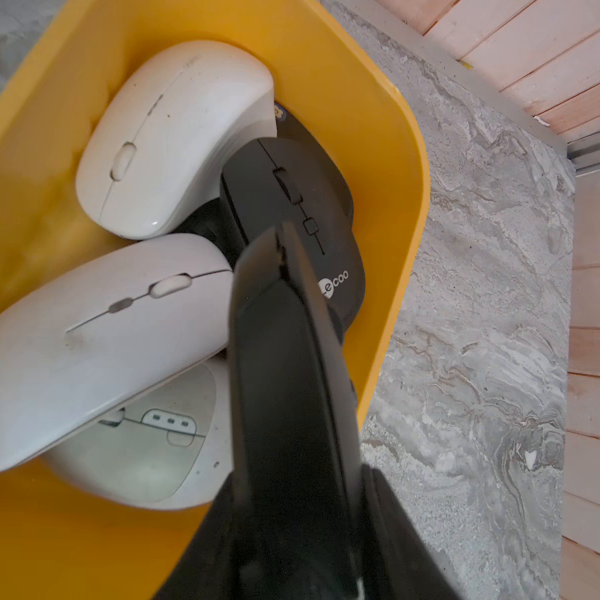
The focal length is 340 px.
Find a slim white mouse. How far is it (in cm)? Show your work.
Location: (191, 107)
Edges: (95, 221), (250, 55)
Size in pixels = sqrt((250 - 95)^2 + (221 - 55)^2) = 227 px
Real size ≈ 10.2 cm
Distance = focal length * real size / size in pixels = 340 * 10.2 / 227 = 15.3 cm
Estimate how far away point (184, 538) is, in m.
0.151
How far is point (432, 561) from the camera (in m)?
0.062
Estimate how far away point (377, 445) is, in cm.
24.8
